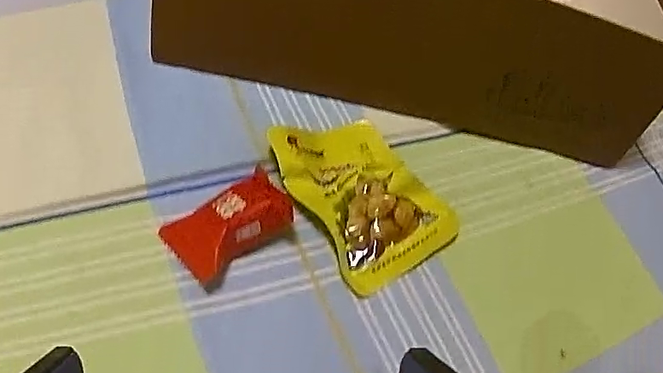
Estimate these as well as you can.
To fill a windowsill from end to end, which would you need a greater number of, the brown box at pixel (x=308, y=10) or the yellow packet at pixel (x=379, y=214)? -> the yellow packet
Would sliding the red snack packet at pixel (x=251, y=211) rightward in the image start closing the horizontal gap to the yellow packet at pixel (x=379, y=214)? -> yes
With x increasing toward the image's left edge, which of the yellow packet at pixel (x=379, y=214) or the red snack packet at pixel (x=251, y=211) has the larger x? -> the red snack packet
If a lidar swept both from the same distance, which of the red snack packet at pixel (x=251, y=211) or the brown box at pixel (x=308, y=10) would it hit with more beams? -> the brown box
